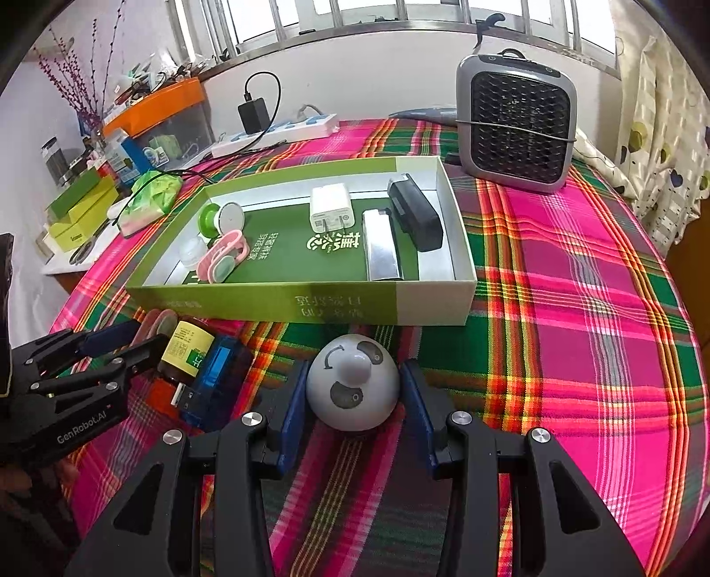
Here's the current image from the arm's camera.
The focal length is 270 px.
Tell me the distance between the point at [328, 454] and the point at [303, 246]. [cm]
14.4
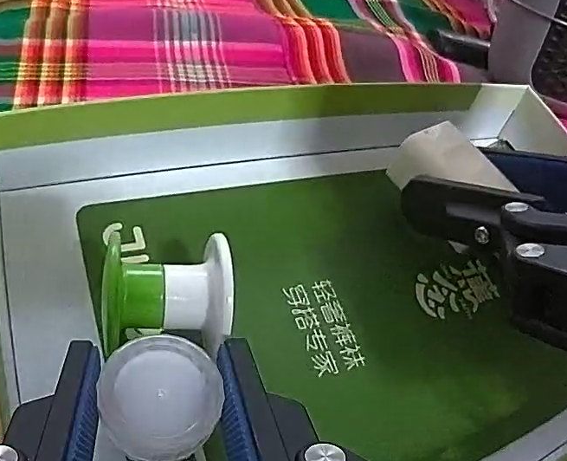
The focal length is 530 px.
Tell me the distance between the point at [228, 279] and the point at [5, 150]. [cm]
8.3
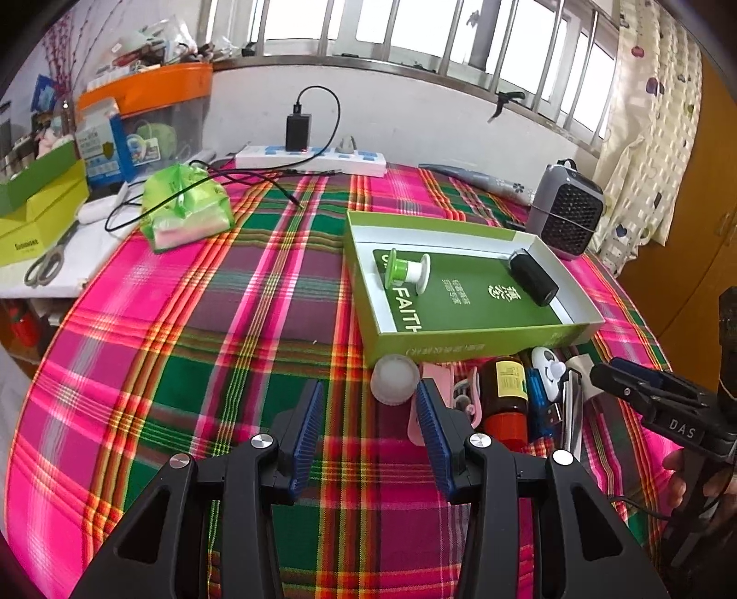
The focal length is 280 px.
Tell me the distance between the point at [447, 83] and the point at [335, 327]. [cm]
63.5
